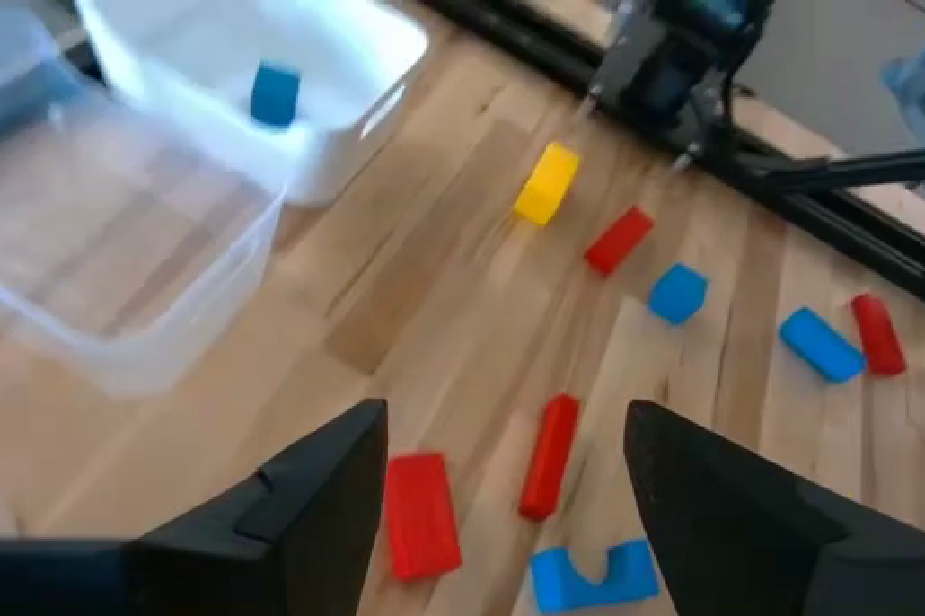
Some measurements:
<question>I need to center on the red bar at column 554, row 455. Shift left or right? Answer in a sentence.</question>
<answer>The red bar at column 554, row 455 lies to the gripper's right.</answer>
<question>I need to center on the red block at column 421, row 512. Shift left or right? Answer in a sentence.</question>
<answer>The red block at column 421, row 512 lies to the gripper's left.</answer>
<question>I need to center on the blue arch at column 593, row 595. Shift left or right? Answer in a sentence.</question>
<answer>The blue arch at column 593, row 595 lies to the gripper's right.</answer>
<question>up or down in the cam view to aim at the red block at column 421, row 512
Answer in a sentence.</question>
<answer>Seen from the hand camera, aiming at the red block at column 421, row 512 calls for a shift down.</answer>
<question>What's the camera's distance to the red block at column 421, row 512? Answer in a sentence.</question>
<answer>The depth at the red block at column 421, row 512 is 296 millimetres.</answer>
